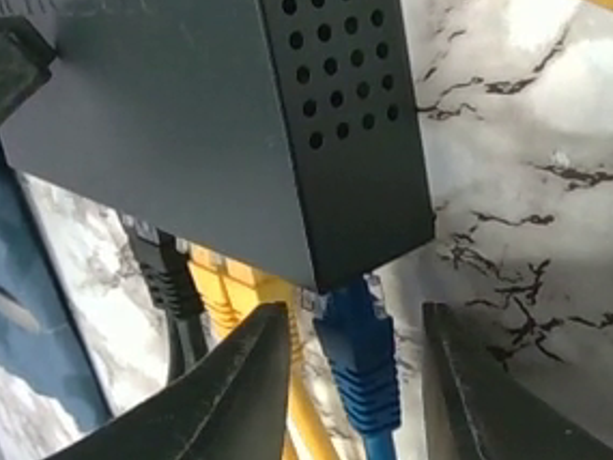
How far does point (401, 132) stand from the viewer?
0.440 ft

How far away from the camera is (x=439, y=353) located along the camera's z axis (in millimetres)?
115

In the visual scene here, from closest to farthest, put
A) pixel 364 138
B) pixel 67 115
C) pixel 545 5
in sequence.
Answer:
pixel 545 5, pixel 364 138, pixel 67 115

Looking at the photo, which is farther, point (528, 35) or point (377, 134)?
point (377, 134)

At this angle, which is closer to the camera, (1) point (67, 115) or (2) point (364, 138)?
(2) point (364, 138)

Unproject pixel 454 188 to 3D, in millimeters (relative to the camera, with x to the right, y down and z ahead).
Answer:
(24, -7, 135)

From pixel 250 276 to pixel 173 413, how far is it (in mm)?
75

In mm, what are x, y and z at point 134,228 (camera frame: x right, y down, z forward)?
(-43, 0, 216)

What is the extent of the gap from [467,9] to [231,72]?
0.04 metres

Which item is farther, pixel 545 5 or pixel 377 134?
pixel 377 134

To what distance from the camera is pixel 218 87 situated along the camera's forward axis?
0.13 m

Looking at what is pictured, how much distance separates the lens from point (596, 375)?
0.12m

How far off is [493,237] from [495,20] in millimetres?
35

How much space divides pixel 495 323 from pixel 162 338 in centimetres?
16.3

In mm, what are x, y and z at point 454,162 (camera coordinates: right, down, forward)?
(24, -11, 132)

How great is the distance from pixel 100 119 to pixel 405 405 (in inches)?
3.43

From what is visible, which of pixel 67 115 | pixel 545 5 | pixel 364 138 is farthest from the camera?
pixel 67 115

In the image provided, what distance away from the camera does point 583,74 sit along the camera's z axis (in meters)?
0.11

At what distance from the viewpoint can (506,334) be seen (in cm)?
13.7

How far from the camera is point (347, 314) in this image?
14.4cm

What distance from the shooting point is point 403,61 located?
13.2 cm

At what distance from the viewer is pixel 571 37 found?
105mm

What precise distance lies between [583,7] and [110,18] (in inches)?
3.61
